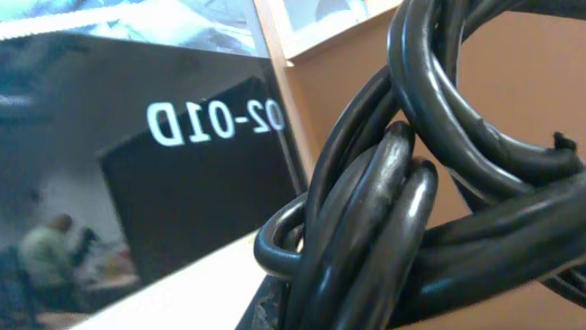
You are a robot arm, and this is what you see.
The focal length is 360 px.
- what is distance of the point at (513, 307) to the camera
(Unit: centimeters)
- approx. 79.7 cm
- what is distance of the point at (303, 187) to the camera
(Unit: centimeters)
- approx. 103.1 cm
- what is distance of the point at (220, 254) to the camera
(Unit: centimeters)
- approx. 72.9 cm
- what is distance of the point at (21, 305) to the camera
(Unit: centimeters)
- approx. 47.4 cm
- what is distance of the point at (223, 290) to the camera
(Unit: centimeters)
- approx. 65.8 cm
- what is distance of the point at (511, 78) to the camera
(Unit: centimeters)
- approx. 72.0 cm
